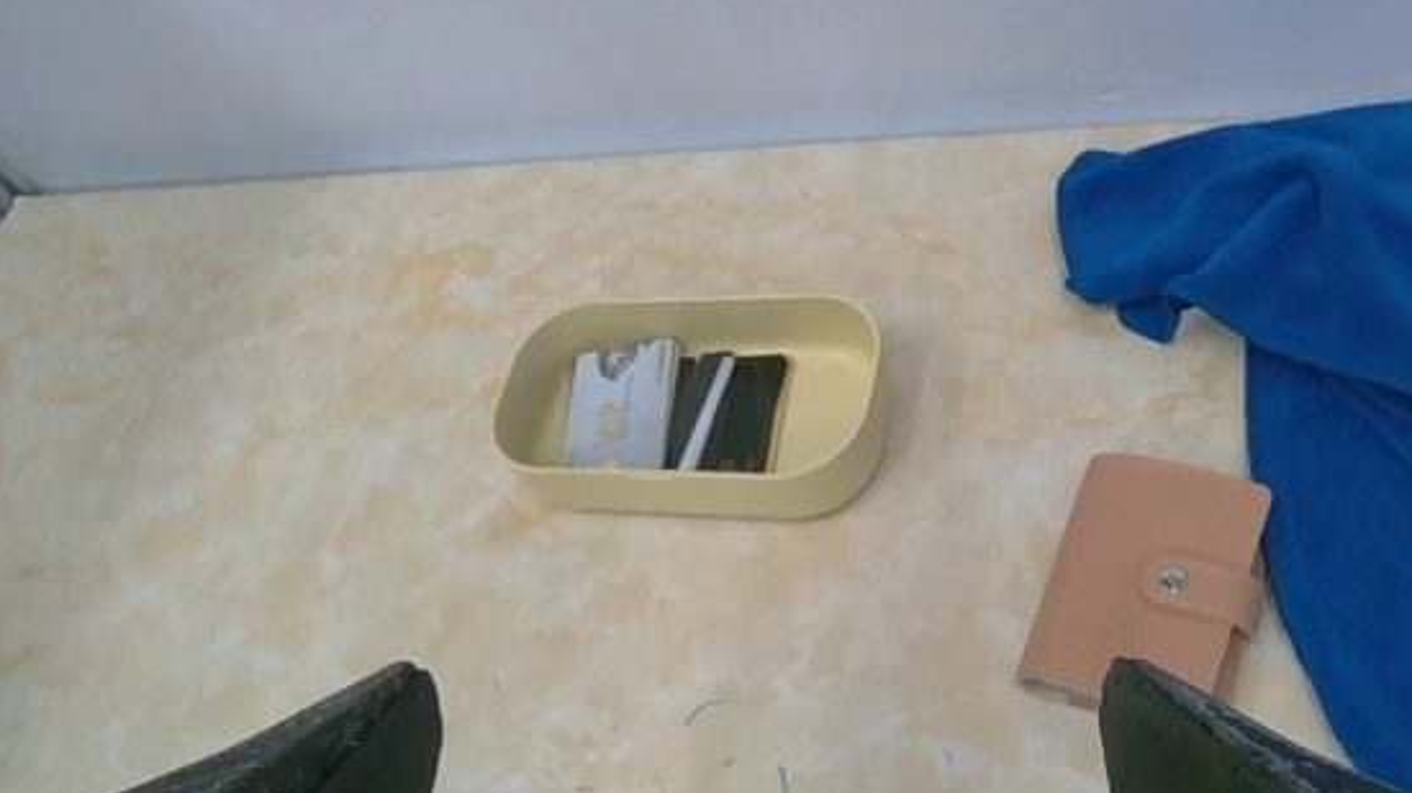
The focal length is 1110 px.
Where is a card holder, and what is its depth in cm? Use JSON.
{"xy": [1156, 578], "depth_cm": 42.4}
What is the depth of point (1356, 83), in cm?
53.8
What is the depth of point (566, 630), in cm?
51.6
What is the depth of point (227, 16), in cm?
66.8
